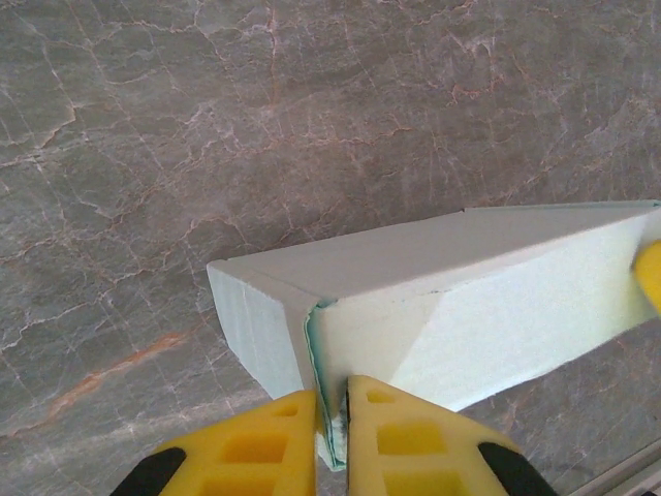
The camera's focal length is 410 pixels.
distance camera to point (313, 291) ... 10cm
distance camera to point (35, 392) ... 15cm
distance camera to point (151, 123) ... 16cm
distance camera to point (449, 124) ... 23cm
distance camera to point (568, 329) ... 13cm
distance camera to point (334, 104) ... 19cm
